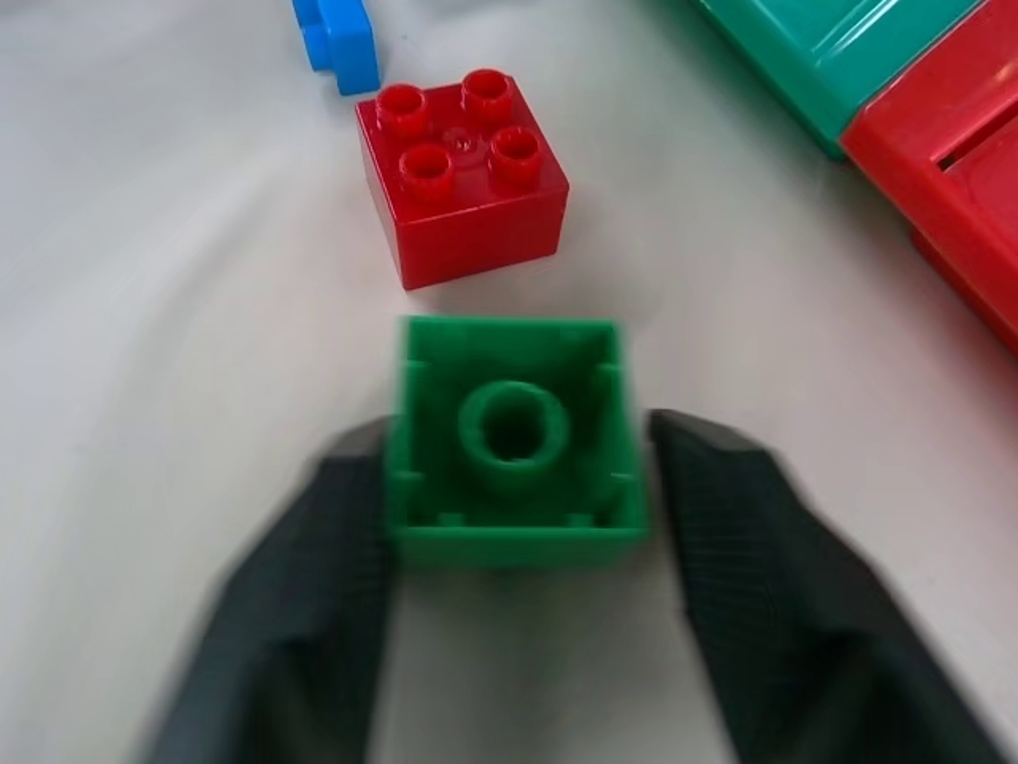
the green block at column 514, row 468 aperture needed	3 cm.
